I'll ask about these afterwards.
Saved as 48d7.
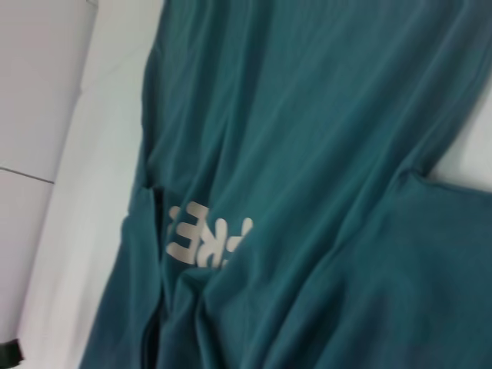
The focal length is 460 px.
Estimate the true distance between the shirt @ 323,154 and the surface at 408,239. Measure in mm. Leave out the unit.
87
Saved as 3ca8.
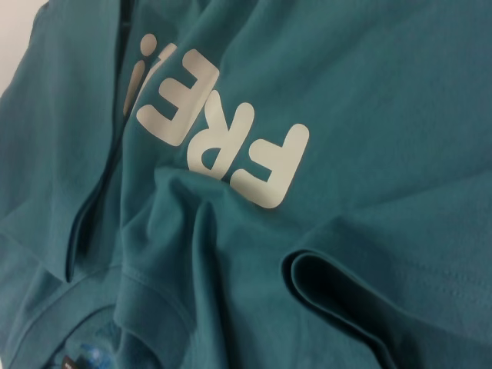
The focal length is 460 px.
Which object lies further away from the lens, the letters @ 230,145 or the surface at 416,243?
letters @ 230,145
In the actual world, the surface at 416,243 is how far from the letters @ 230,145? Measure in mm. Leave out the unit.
111
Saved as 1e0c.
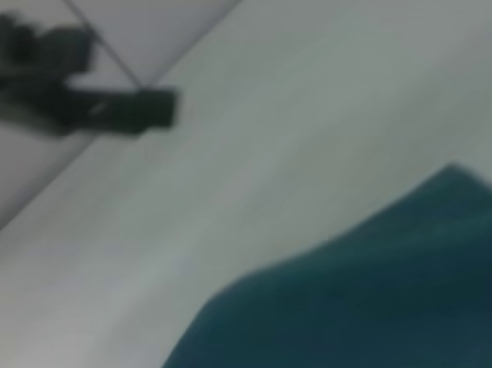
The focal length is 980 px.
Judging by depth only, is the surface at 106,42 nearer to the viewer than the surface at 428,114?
no
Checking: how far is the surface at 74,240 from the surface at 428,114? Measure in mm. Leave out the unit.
321
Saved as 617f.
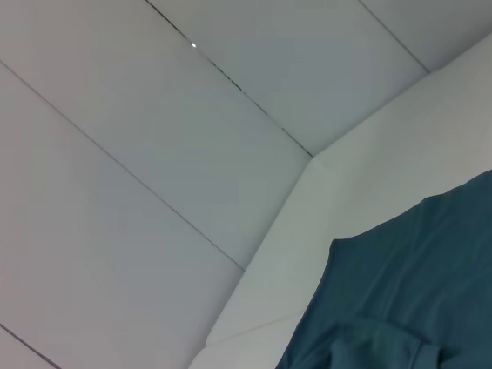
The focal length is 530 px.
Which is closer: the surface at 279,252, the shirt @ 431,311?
shirt @ 431,311
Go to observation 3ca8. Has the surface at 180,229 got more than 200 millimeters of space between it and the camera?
yes
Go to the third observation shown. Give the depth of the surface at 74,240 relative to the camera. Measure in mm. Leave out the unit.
770
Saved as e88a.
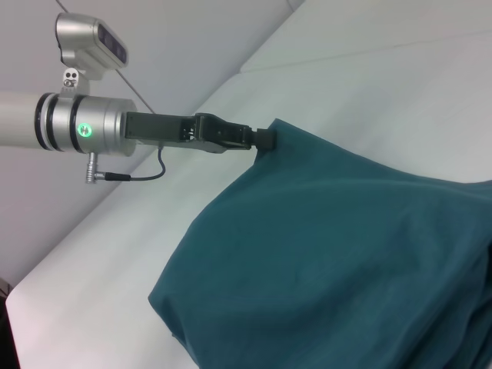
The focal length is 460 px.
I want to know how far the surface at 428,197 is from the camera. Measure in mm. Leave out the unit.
336
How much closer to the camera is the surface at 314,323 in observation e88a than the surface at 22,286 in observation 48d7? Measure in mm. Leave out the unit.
562
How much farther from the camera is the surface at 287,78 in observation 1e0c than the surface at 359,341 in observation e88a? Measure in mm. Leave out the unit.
462
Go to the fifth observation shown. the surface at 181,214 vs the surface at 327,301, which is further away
surface at 181,214
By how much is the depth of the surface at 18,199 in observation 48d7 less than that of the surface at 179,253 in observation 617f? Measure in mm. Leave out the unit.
212
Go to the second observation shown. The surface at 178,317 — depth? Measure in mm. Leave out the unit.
247
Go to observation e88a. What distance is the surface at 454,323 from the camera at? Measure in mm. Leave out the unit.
261
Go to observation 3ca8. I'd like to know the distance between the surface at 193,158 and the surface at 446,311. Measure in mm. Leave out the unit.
153
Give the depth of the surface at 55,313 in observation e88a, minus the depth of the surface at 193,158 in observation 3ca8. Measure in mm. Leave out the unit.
362
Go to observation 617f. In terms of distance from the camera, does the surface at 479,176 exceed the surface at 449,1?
no
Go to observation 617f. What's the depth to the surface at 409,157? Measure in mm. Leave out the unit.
848
